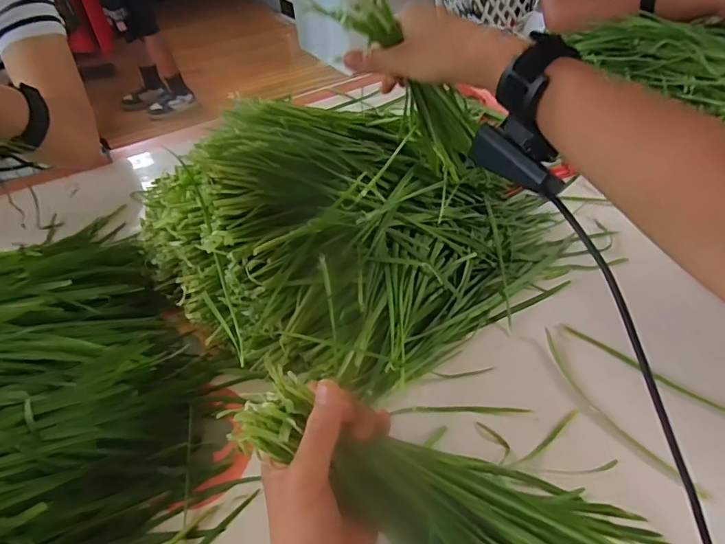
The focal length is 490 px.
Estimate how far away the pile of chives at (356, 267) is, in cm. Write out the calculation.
Endpoints: (143, 241), (572, 241)
Actual size: about 41.2 cm
Size in the image = 572 - 143 = 429 px
Depth = focal length * actual size / size in the image = 490 * 41.2 / 429 = 47.1 cm
